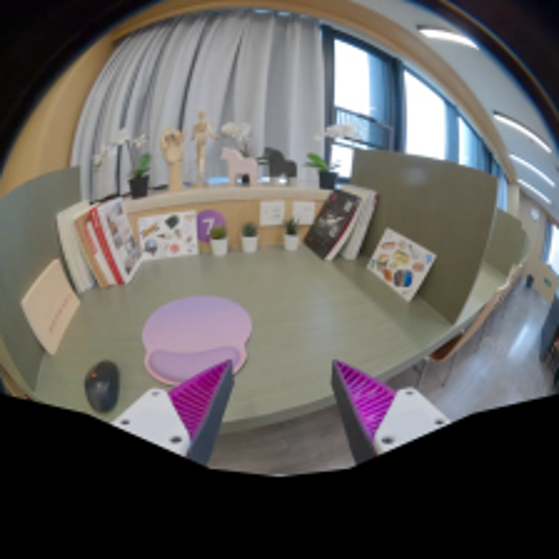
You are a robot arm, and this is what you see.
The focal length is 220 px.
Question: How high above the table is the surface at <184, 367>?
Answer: 0.8 inches

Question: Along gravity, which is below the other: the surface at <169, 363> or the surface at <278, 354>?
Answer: The surface at <278, 354>

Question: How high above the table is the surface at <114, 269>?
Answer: 2.1 inches

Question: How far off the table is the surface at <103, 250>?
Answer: 4.6 inches

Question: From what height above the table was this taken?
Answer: 11.9 inches

